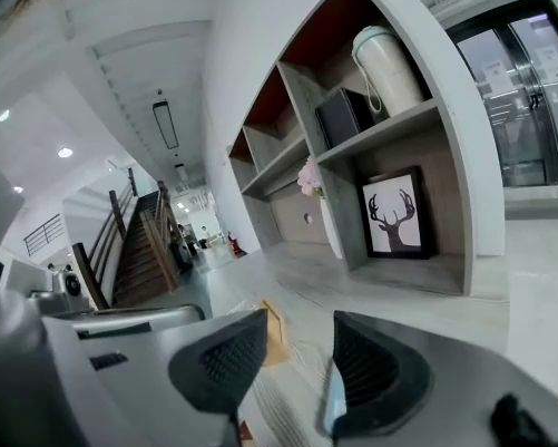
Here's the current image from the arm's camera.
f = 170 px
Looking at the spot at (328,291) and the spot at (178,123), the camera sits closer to the spot at (328,291).
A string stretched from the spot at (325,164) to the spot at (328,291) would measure 28 cm.
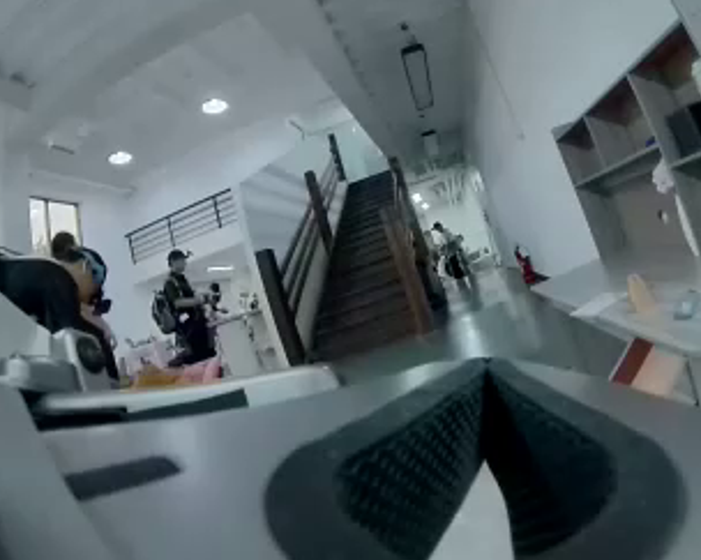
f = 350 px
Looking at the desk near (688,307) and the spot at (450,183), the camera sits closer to the desk near (688,307).
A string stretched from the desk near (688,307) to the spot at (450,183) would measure 474 cm.
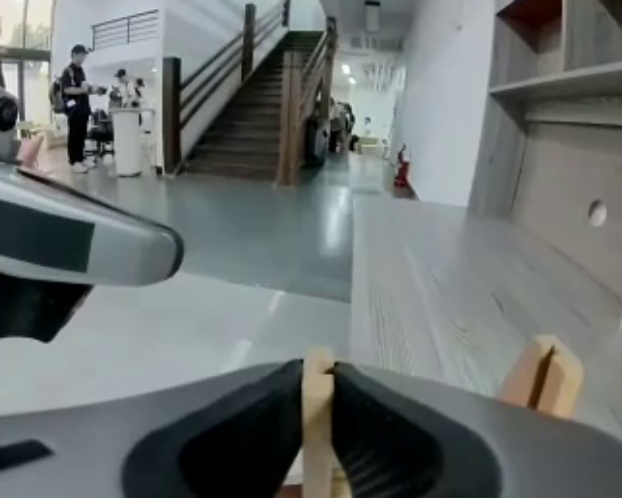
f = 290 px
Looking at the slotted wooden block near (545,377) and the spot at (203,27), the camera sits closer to the slotted wooden block near (545,377).
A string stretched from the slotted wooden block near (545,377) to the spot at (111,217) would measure 19 cm.
